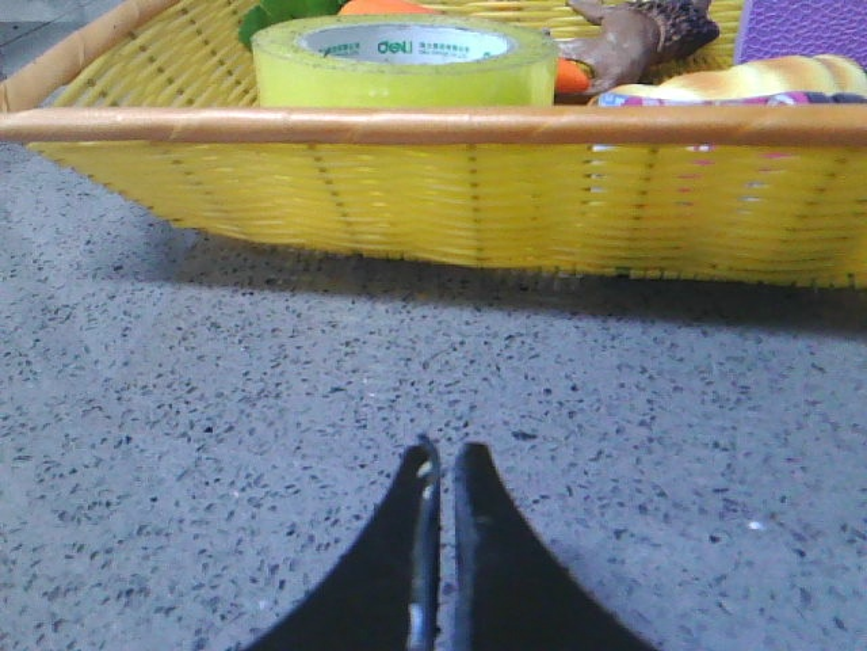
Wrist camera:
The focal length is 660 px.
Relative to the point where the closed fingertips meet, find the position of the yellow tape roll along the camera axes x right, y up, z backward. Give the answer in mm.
(8, 109, -93)

